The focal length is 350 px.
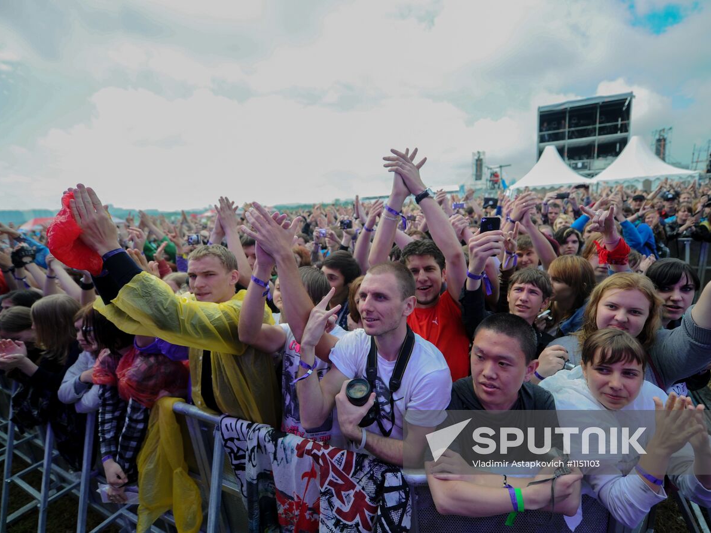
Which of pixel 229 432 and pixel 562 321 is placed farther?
pixel 562 321

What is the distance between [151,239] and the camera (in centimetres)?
945

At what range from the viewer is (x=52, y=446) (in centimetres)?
316

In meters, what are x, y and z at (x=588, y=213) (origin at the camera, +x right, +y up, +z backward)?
(2.58, 0.59, -3.70)

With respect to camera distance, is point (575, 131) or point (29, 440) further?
point (575, 131)

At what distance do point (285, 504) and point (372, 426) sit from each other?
24.0 inches

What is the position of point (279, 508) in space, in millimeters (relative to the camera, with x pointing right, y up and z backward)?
(-392, -1269, -1844)

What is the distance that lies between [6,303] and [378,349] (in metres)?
4.35

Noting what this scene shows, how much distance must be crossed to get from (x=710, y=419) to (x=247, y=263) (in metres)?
5.23

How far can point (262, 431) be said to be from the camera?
182 cm

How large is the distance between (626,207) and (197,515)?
29.7 feet

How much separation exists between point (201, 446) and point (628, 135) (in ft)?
170

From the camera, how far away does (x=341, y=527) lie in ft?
5.42

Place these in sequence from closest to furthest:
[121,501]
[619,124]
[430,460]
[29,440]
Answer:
[430,460]
[121,501]
[29,440]
[619,124]

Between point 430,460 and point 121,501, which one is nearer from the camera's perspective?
point 430,460

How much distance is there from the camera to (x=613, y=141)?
41372mm

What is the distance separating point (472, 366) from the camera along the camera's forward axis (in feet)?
5.89

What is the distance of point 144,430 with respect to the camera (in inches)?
99.5

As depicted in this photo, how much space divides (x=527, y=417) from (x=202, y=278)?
2266 millimetres

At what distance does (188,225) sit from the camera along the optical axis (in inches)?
650

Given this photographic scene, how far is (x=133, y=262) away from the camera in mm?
1881

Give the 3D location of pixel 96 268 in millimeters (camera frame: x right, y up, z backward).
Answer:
(-1327, -11, -1863)

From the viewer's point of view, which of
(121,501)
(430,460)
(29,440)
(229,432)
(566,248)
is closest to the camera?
(430,460)
